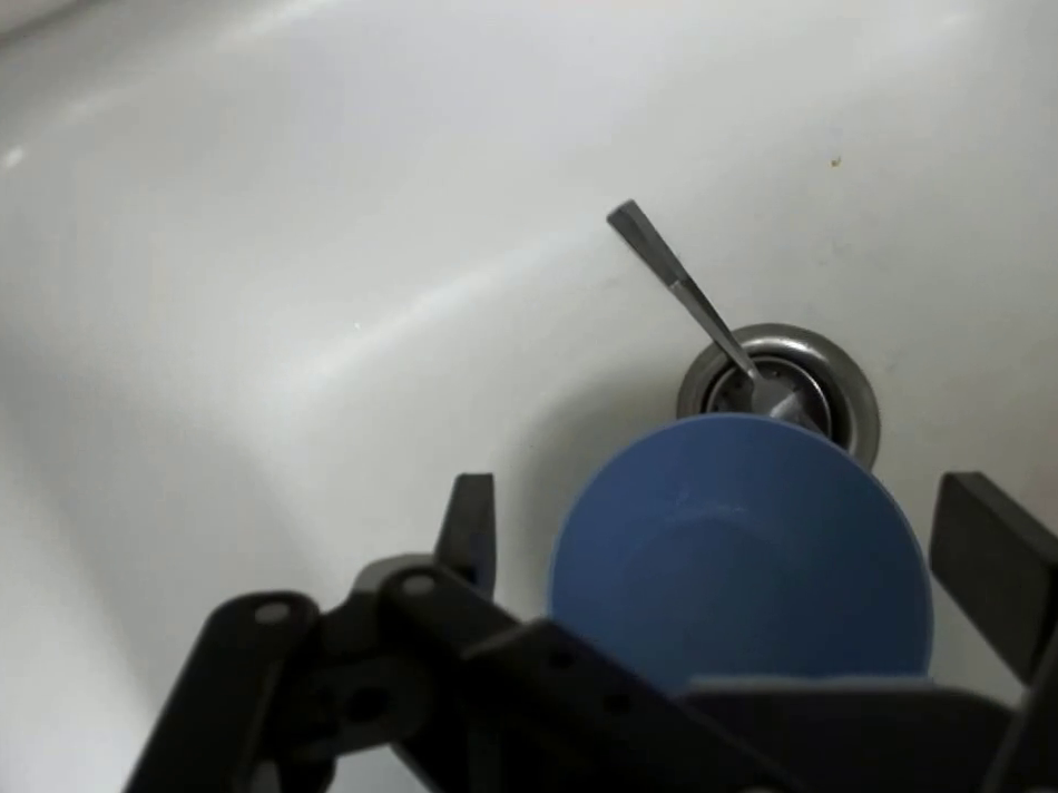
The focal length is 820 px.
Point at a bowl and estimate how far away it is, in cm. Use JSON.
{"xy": [736, 546], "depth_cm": 42.8}
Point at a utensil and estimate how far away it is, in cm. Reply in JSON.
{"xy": [674, 272], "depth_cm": 46.9}
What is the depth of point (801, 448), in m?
0.385
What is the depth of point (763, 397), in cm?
46.1
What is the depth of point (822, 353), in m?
0.465
